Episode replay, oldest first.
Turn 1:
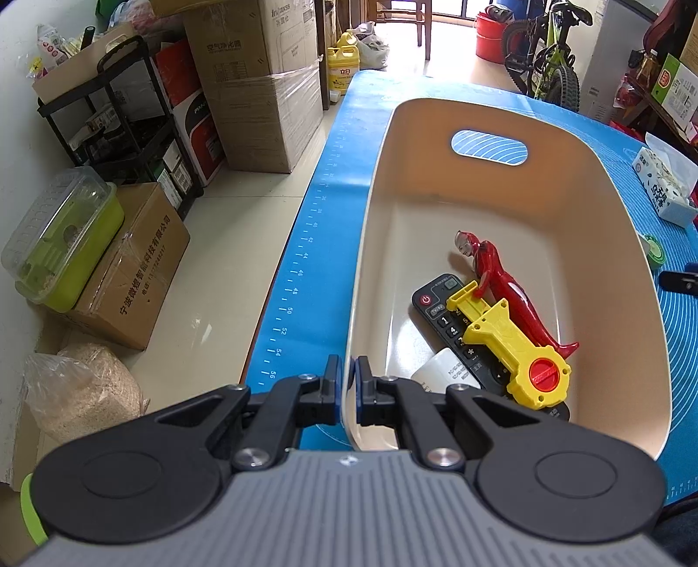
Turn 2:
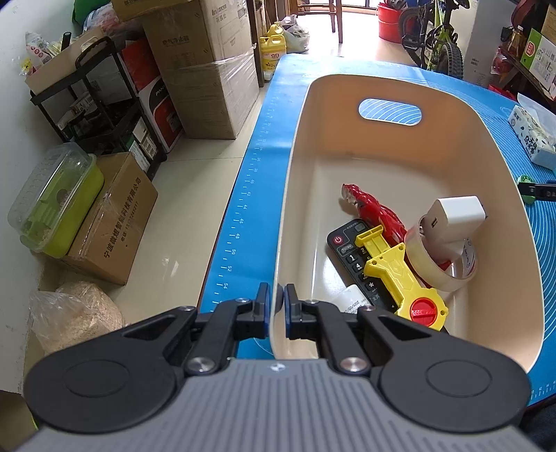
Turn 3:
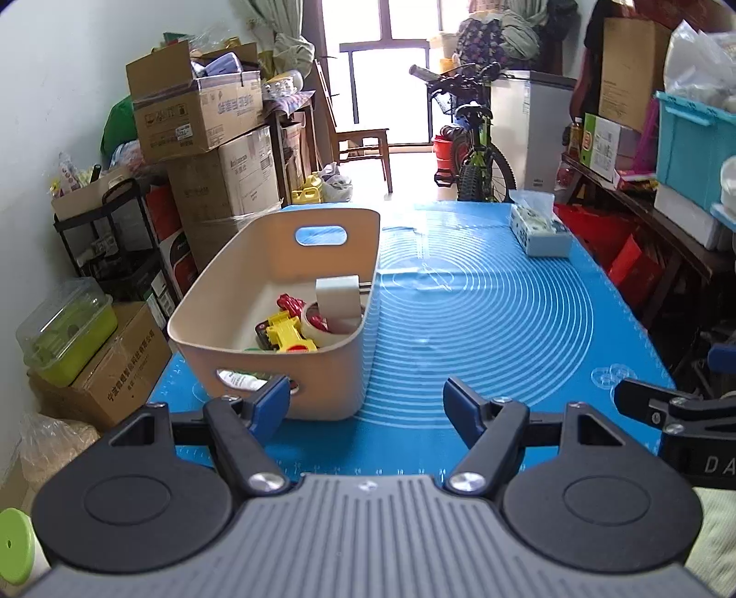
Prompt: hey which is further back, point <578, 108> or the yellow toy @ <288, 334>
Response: Point <578, 108>

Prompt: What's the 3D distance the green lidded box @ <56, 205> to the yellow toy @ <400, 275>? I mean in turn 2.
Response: Approximately 784 mm

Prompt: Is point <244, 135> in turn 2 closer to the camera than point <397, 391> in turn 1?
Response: No

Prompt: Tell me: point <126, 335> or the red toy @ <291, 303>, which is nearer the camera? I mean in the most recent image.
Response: The red toy @ <291, 303>

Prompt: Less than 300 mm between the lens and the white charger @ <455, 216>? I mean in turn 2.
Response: Yes

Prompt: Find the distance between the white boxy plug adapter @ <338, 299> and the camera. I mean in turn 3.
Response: Approximately 387 mm

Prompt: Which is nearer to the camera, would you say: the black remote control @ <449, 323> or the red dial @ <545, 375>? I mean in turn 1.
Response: The red dial

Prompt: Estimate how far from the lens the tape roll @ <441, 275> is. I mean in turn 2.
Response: Approximately 184 mm

